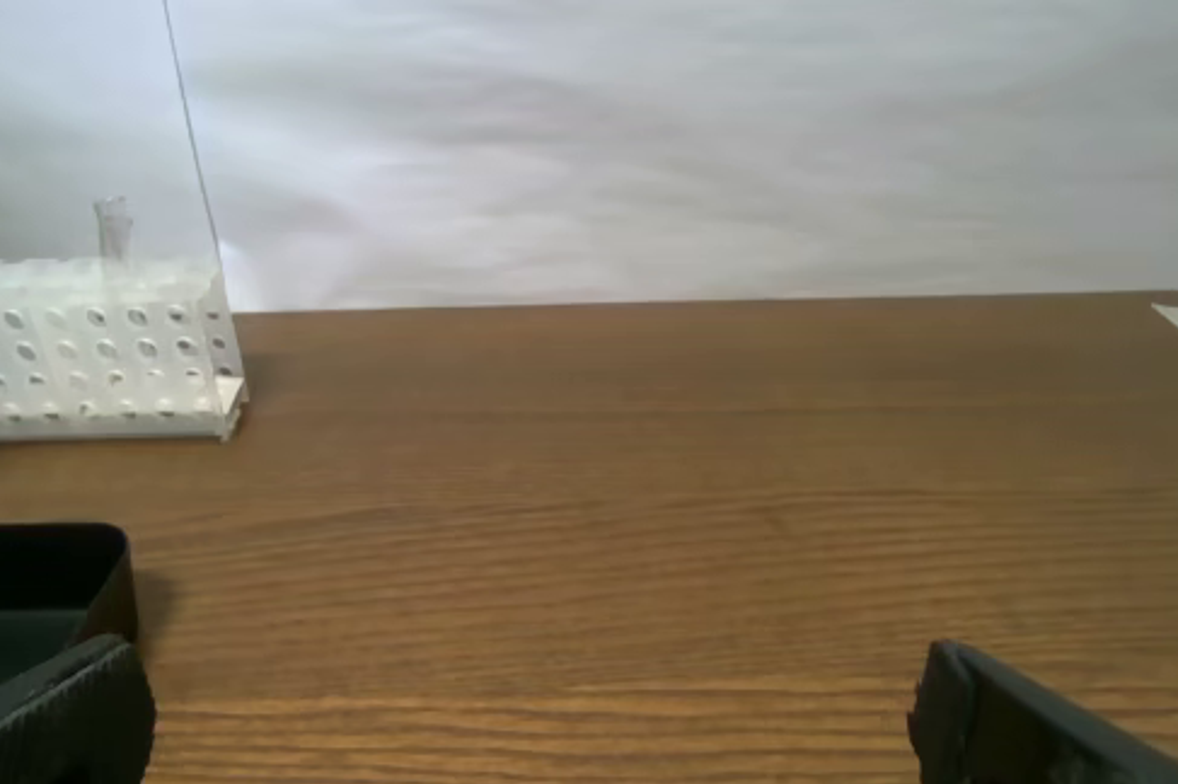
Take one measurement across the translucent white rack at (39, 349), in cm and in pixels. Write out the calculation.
Real size: about 10.3 cm
Edges: (51, 263), (55, 439)
Size in the image = sqrt((55 - 51)^2 + (439 - 263)^2) = 176 px
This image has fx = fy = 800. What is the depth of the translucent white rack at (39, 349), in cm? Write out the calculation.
Depth = focal length * real size / size in the image = 800 * 10.3 / 176 = 46.8 cm
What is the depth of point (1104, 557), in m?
0.37
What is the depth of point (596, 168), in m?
0.58
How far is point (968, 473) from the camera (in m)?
0.43
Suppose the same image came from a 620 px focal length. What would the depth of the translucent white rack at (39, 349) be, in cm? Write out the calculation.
Depth = focal length * real size / size in the image = 620 * 10.3 / 176 = 36.3 cm
